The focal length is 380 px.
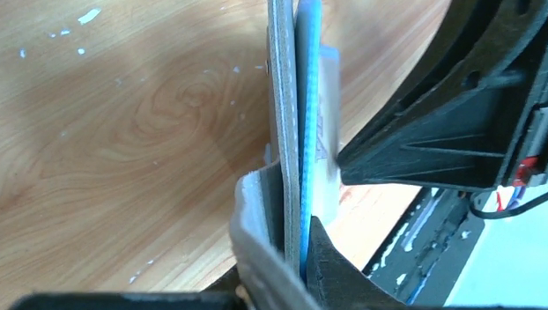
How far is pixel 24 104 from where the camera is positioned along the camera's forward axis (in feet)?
0.445

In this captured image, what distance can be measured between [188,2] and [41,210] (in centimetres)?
10.3

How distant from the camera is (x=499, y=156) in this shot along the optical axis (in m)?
0.174

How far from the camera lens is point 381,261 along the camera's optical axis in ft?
0.925

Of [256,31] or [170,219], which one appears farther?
[256,31]

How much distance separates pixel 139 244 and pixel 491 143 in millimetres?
169

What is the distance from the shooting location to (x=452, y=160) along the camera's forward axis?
0.632 feet

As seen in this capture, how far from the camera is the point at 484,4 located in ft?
0.539

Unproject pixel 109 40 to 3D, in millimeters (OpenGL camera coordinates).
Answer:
(-62, 44, -152)

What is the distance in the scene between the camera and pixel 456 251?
0.359m

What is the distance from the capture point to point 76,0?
144 millimetres

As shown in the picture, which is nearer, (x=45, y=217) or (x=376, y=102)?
(x=45, y=217)

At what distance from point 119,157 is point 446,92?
0.141 meters

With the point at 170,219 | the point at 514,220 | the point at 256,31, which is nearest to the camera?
the point at 170,219

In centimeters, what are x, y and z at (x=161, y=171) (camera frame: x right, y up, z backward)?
(-4.8, -0.7, -16.8)

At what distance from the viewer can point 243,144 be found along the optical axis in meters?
0.195

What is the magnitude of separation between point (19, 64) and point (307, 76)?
102mm

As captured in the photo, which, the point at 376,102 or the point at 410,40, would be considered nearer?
the point at 376,102

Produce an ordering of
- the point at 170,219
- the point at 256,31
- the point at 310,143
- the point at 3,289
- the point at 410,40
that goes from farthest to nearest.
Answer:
the point at 410,40
the point at 256,31
the point at 170,219
the point at 3,289
the point at 310,143

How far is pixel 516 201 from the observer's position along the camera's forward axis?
42.8 cm

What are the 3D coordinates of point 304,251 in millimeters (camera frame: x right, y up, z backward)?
(8, -25, -95)

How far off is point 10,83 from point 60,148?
26 mm
